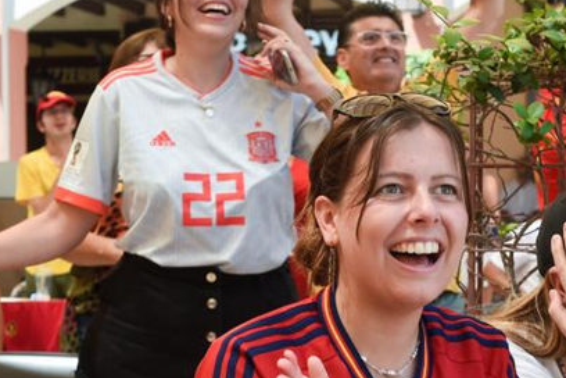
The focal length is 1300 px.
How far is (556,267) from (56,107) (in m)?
5.13

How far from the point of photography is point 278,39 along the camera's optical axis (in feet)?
9.38

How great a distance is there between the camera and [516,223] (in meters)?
2.90

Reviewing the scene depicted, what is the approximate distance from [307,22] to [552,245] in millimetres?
10768

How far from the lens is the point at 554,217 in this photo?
2190 millimetres

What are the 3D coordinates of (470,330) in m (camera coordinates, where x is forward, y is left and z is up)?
(1.90, -0.28, -0.21)

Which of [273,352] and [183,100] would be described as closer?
[273,352]

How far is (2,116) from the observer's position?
11.4 m

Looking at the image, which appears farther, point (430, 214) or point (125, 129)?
point (125, 129)

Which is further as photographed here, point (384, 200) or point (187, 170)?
point (187, 170)

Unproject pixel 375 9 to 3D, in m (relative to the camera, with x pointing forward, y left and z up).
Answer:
(3.78, -0.27, 0.52)

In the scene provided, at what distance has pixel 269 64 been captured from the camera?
2.91m

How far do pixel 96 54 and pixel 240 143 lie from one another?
40.5ft

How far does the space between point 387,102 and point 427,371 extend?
39 cm

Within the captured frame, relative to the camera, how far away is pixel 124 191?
285 centimetres

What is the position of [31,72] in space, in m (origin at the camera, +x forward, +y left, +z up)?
(14.96, 2.88, 1.32)

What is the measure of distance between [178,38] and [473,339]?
1.26m

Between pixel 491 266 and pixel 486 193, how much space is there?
383mm

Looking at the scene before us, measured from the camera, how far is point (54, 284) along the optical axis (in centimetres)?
597

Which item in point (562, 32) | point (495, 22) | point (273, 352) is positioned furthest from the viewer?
point (495, 22)

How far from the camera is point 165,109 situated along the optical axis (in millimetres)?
2819

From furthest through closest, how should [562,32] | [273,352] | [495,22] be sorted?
[495,22] > [562,32] > [273,352]

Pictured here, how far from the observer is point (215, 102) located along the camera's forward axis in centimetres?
285
